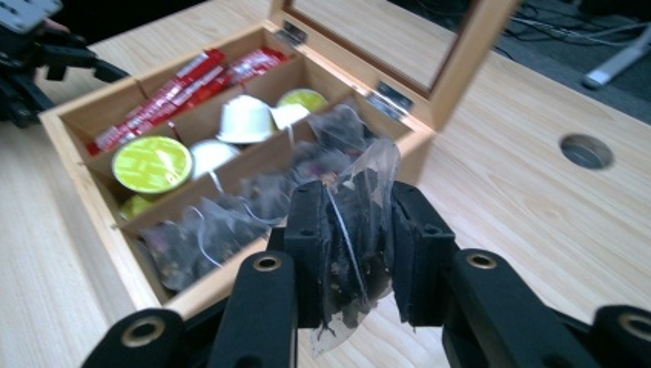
Given a maximum jaw aperture of 9.1 cm, is the cup narrow enough to be grasped between the jaws?
Answer:
yes
From the lid at column 152, row 161 to the cup at column 247, row 126: what is the 3D move in camera-relative left/right, up/down and forward/back?
Answer:
6.5 cm to the right, 3.1 cm up, 2.6 cm forward
